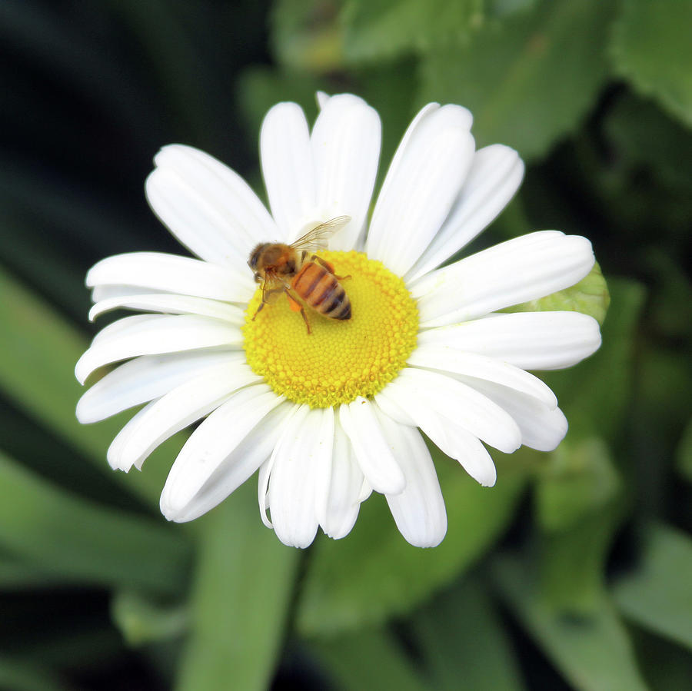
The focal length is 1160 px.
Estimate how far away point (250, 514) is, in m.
0.180
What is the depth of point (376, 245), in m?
0.149
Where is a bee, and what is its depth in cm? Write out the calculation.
Location: (301, 273)
Edges: (257, 245), (349, 302)
Size in pixels = √((349 - 257)² + (302 - 245)²) = 108 px
True size ≈ 1.4 cm
Distance from the camera = focal length · true size / size in pixels = 1160 · 1.4 / 108 = 15.0 cm
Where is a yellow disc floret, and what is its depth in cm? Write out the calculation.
Location: (334, 339)
Edges: (255, 371), (415, 303)
Size in pixels = √((415 - 255)² + (371 - 303)²) = 174 px
True size ≈ 2.1 cm
Distance from the camera = focal length · true size / size in pixels = 1160 · 2.1 / 174 = 14.0 cm
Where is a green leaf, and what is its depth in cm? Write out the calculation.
Location: (397, 563)
Edges: (297, 619), (523, 482)
Size in pixels = √((523 - 297)² + (619 - 482)²) = 264 px
True size ≈ 4.0 cm
Distance from the camera = focal length · true size / size in pixels = 1160 · 4.0 / 264 = 17.6 cm
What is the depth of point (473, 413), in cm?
12.7
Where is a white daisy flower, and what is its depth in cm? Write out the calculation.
Location: (353, 363)
Edges: (80, 401), (591, 259)
Size in pixels = √((591 - 80)² + (401 - 259)²) = 530 px
True size ≈ 6.4 cm
Distance from the camera = focal length · true size / size in pixels = 1160 · 6.4 / 530 = 14.0 cm
